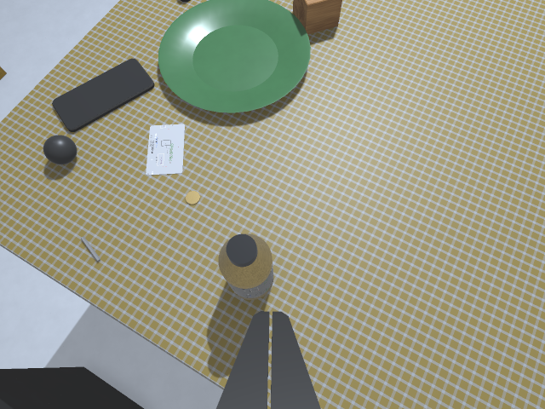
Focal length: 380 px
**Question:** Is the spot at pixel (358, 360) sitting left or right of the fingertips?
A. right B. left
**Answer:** A

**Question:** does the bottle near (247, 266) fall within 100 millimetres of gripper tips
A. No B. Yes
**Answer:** A

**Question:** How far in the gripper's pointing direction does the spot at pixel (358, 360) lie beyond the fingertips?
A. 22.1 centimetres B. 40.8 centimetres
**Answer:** A

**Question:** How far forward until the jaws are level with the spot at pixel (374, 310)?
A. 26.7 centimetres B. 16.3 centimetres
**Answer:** A

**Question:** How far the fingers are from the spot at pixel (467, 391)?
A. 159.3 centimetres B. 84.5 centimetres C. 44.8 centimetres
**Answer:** C

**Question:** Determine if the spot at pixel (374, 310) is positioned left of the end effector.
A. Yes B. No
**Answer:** B

